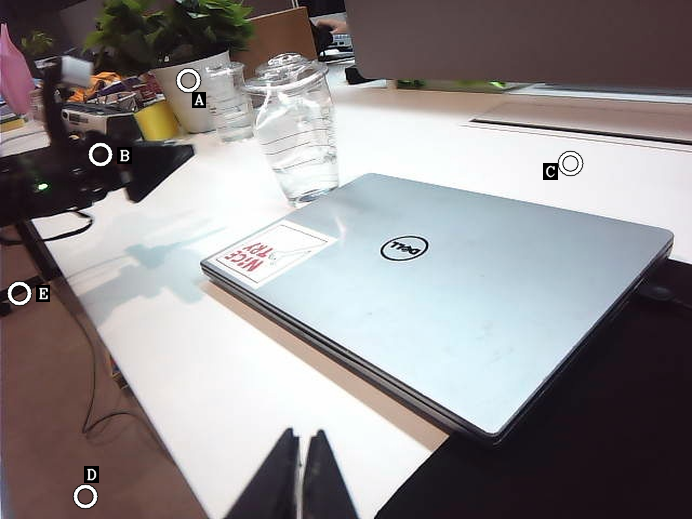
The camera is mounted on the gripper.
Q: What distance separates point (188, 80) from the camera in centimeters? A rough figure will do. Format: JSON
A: {"answer_cm": 95}
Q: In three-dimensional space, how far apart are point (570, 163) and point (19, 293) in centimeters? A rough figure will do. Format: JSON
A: {"answer_cm": 234}
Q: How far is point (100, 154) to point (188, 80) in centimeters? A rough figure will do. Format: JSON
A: {"answer_cm": 60}
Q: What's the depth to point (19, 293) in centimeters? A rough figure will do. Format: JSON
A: {"answer_cm": 215}
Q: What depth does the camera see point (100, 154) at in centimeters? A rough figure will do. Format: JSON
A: {"answer_cm": 42}
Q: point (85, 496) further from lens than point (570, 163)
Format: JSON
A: {"answer": true}
